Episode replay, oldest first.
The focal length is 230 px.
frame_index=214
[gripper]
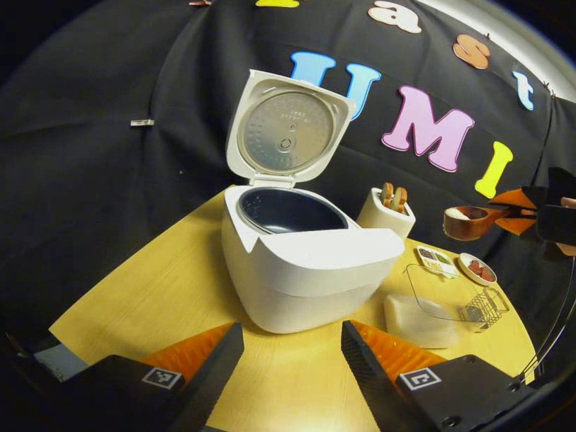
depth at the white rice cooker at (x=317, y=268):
223 millimeters.
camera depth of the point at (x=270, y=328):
284 millimeters.
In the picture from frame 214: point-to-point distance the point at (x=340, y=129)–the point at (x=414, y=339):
499 millimeters.
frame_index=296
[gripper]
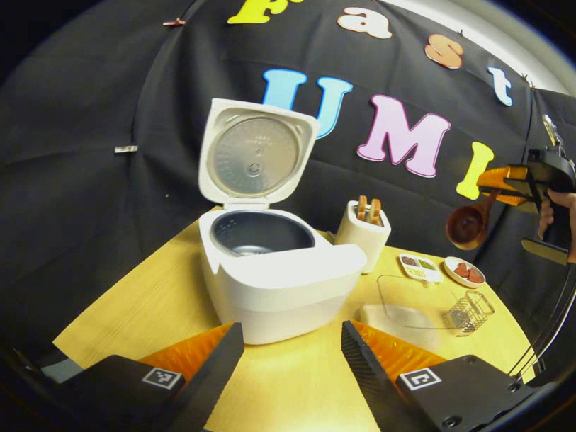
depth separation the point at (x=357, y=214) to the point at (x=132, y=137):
113 millimeters.
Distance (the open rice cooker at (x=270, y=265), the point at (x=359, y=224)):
355 millimeters.
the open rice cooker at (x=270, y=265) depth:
274 millimeters.
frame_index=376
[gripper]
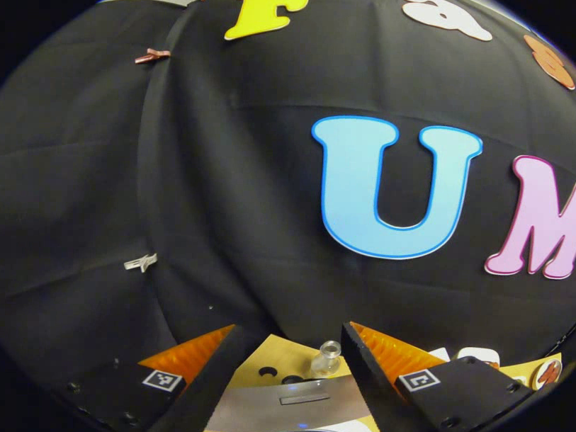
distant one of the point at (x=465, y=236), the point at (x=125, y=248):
The point at (x=125, y=248).
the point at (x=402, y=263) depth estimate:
400 millimeters.
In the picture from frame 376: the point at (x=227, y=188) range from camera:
502 millimeters.
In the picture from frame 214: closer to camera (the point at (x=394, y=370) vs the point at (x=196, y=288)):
The point at (x=394, y=370).
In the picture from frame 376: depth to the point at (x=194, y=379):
69 millimeters.
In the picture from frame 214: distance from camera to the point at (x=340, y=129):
449 millimeters.
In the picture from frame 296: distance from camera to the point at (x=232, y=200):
499 millimeters.
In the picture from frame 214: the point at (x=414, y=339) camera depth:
300 millimeters.
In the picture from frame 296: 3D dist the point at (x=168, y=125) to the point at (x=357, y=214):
803 millimeters.
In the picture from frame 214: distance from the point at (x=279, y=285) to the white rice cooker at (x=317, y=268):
49 millimeters.
